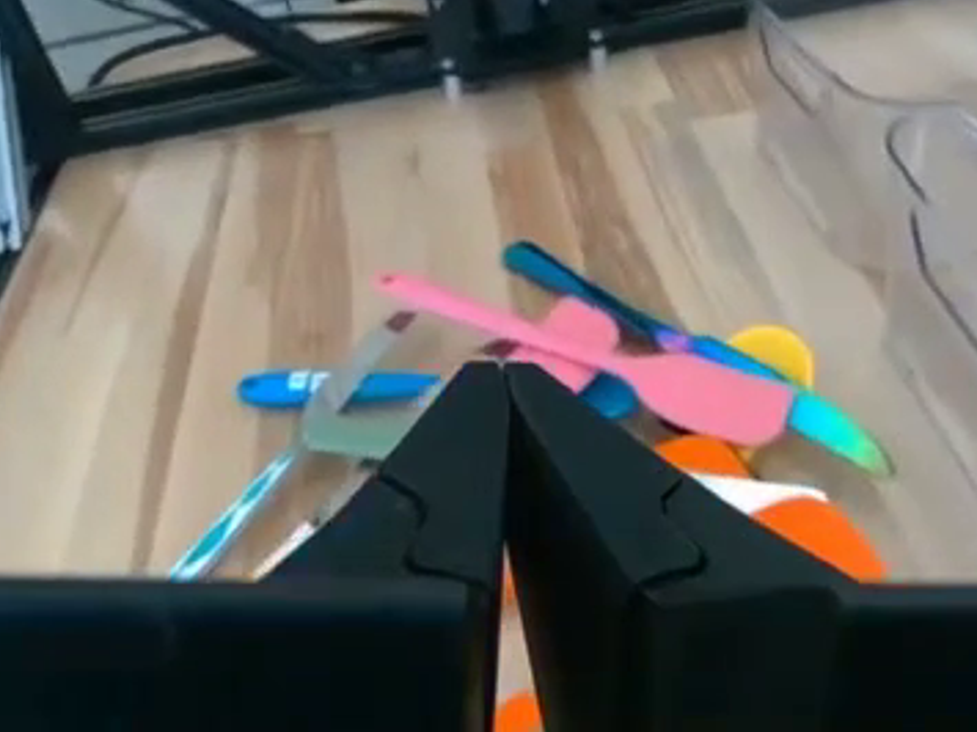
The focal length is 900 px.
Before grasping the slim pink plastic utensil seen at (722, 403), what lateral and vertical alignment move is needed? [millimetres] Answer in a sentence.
The move is 117 millimeters right and 140 millimeters down.

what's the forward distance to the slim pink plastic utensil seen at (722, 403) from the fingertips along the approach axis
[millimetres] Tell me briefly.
Still 236 millimeters.

